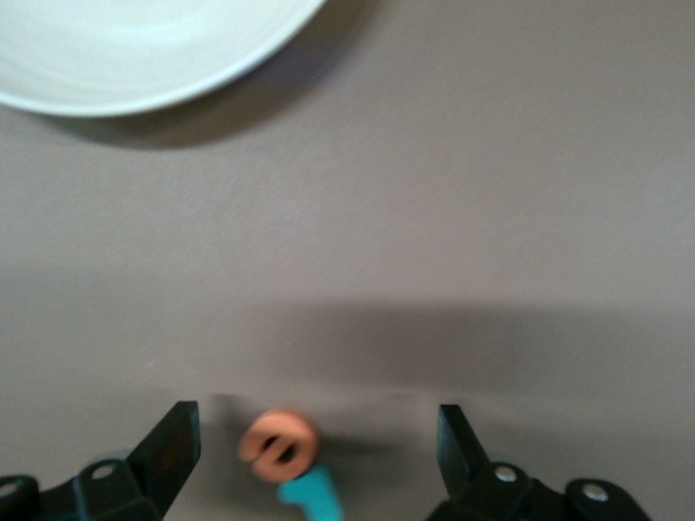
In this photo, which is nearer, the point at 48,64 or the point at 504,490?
the point at 504,490

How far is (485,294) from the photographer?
16.0 cm

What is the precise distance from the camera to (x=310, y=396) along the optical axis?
0.535 feet

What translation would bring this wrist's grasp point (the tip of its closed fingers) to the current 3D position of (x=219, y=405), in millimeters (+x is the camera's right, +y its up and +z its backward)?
(-40, 3, -1)

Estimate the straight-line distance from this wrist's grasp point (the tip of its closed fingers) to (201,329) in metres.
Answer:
0.058

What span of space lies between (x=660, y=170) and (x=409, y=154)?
95mm

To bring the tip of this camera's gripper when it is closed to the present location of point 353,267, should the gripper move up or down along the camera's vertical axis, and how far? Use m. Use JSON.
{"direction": "up", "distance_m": 0.058}

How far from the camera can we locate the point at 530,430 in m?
0.160

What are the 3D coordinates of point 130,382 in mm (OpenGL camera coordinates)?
(-87, -48, -165)

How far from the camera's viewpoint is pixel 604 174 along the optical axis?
158mm

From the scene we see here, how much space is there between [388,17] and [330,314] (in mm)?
116

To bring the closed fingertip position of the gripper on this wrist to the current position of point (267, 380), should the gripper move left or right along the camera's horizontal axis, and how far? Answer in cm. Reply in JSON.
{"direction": "left", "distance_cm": 2.1}

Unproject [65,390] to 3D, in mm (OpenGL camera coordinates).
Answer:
(-114, -51, -167)

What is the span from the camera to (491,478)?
0.104 metres

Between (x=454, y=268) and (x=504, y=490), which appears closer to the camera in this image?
(x=504, y=490)

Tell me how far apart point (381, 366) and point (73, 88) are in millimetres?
156

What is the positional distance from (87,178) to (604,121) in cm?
20.2

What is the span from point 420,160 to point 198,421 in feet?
0.414

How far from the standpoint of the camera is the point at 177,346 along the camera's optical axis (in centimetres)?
16.5

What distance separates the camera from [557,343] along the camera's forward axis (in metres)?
0.159

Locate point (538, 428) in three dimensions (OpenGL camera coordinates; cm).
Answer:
(7.2, -6.4, -16.0)

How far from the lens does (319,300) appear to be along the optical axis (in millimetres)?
162

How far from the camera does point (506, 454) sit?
0.160 meters

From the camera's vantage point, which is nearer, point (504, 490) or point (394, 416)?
point (504, 490)

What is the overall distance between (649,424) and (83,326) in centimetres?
22.4
